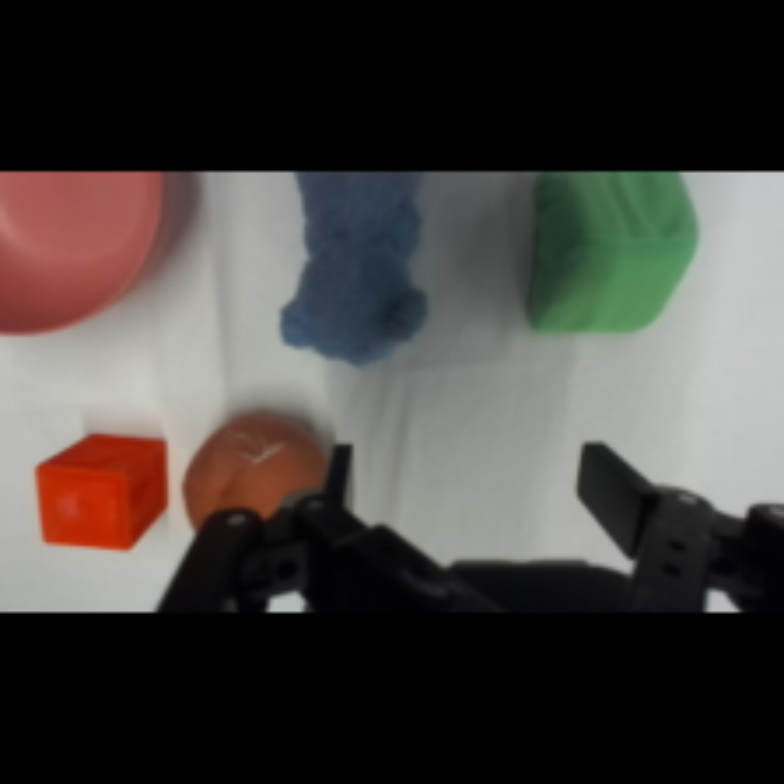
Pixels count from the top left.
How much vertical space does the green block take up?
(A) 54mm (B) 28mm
(A) 54mm
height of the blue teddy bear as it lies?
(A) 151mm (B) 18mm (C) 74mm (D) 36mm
(C) 74mm
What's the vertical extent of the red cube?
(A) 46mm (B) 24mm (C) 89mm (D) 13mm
(A) 46mm
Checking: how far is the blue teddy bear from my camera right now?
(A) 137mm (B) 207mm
(B) 207mm
